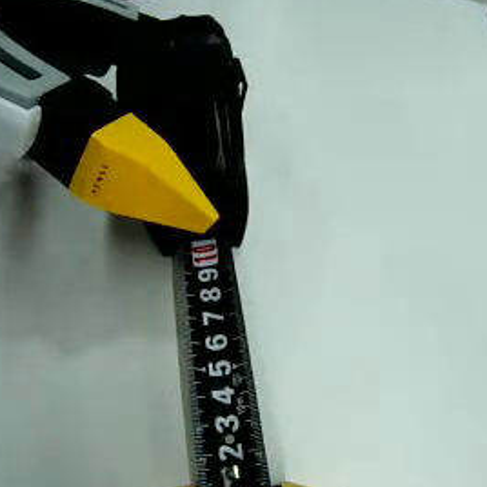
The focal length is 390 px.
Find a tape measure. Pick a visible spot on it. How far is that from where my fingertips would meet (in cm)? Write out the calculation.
Where the fingertips would meet: pixel (250, 471), depth ≈ 12.5 cm
Tape measure: pixel (231, 477), depth ≈ 10.6 cm
Ahead = object depth - fingertip depth = 10.6 - 12.5 = -1.9 cm
Right of the fingertips ≈ -0.6 cm
Down from the fingertips ≈ -0.8 cm
Total distance = √(ahead² + right² + down²) = √((-1.9)² + (-0.6)² + (-0.8)²) = 2.1 cm
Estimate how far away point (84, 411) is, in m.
0.138
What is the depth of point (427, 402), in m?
0.133
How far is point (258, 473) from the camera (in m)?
0.107
